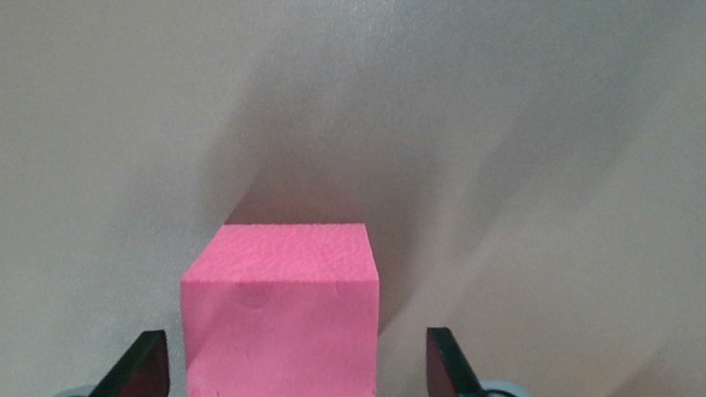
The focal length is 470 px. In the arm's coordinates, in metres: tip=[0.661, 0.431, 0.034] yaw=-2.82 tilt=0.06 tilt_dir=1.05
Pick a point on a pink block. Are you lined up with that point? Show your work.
Pink block: at (281, 299)
Where the gripper would land: (297, 339)
Offset right in the picture: about -0.002 m
Offset up in the picture: about 0.027 m
Picture right, in the arm's axes = (cos(yaw), sin(yaw)) = (cos(-2.82), sin(-2.82)) = (-0.949, -0.316)
Picture up, in the arm's axes = (-sin(yaw), cos(yaw)) = (0.316, -0.949)
Move = offset right * picture right + offset up * picture up = -0.002 * (-0.949, -0.316) + 0.027 * (0.316, -0.949) = (0.010, -0.025) m
Goal = tip + move = (0.661, 0.431) + (0.010, -0.025) = (0.671, 0.406) m
Length of the move = sqrt(0.010^2 + (-0.025)^2) = 0.027 m
Lined up (within 0.02 m)? 0.027 >= 0.02, so no
